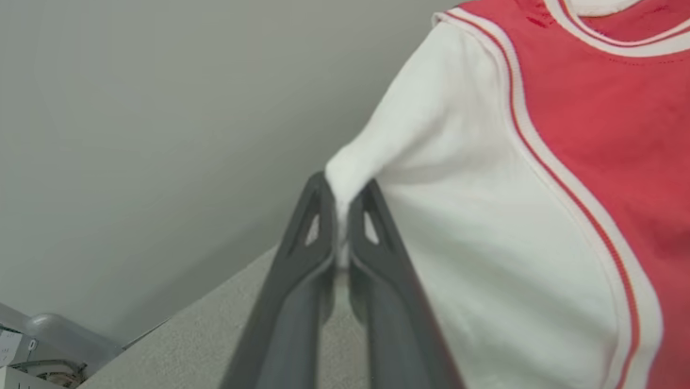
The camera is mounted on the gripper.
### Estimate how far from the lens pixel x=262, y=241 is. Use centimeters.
68.7 cm.

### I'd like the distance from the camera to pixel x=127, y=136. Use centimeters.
47.3 cm.

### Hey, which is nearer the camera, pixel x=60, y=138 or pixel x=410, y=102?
Pixel x=410, y=102.

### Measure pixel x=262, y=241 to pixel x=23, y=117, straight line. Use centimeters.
36.0 cm.

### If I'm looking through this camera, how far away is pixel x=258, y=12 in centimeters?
44.9 cm.

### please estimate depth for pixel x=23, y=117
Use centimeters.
40.8 cm.

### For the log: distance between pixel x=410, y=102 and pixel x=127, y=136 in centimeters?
42.2 cm.

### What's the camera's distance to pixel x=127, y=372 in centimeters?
39.3 cm.

